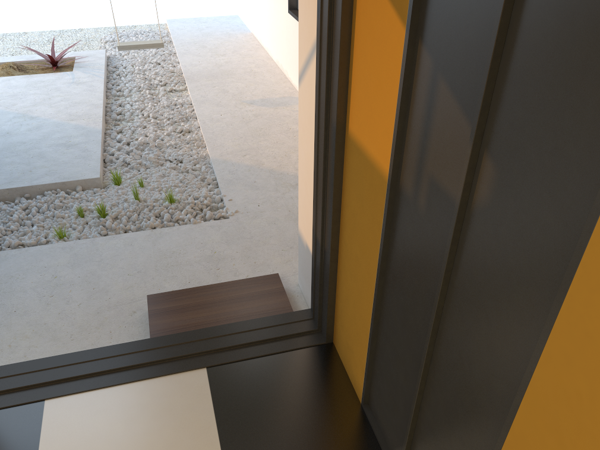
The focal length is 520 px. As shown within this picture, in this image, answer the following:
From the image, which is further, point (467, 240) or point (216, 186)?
point (216, 186)

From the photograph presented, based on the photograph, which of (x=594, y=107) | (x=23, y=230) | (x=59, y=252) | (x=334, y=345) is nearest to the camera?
(x=594, y=107)

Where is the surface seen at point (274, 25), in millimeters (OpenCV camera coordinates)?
(-283, -2228, 6124)

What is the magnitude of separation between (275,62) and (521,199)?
5.73m

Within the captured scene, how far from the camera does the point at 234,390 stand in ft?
7.04

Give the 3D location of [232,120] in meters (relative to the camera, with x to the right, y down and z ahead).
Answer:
(-0.62, -0.94, 4.90)

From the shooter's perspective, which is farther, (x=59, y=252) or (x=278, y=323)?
(x=59, y=252)

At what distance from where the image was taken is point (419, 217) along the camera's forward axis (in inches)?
55.4

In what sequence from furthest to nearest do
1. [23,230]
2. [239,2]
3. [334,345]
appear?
[239,2] → [23,230] → [334,345]

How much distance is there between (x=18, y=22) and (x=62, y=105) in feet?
24.1

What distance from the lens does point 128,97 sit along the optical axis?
5556 millimetres

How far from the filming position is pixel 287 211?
360cm

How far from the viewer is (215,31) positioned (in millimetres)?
7551

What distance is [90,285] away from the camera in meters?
2.93

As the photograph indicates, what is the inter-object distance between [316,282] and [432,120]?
119cm

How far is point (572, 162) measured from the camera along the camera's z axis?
2.80 feet

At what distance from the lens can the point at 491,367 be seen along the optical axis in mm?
1151

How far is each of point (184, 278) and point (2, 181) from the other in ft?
5.86

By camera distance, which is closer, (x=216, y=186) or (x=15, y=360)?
(x=15, y=360)

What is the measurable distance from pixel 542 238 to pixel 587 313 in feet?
0.54

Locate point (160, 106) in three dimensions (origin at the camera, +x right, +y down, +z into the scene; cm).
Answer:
(-136, -115, 524)

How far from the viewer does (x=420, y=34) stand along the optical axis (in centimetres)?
129

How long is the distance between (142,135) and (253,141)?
39.6 inches
